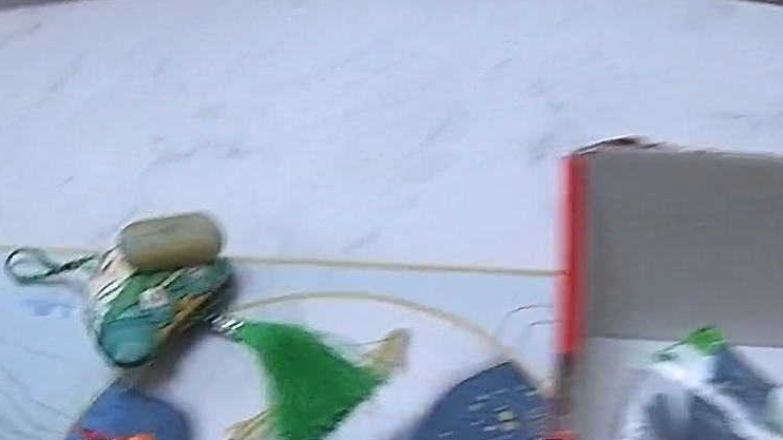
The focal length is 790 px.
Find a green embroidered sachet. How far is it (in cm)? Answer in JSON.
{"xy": [151, 305], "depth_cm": 36.0}
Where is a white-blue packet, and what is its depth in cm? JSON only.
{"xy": [705, 405], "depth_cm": 25.5}
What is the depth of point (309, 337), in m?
0.375
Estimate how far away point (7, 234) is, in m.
0.470
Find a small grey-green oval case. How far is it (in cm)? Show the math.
Location: (172, 242)
Endpoints: (117, 251), (223, 234)
Apparent size = √((223 - 117)² + (251 - 234)²) = 107 px
True size ≈ 5.1 cm
Depth = focal length · true size / apparent size = 790 · 5.1 / 107 = 37.7 cm
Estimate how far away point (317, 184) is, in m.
0.452
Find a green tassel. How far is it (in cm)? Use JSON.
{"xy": [309, 374], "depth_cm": 36.0}
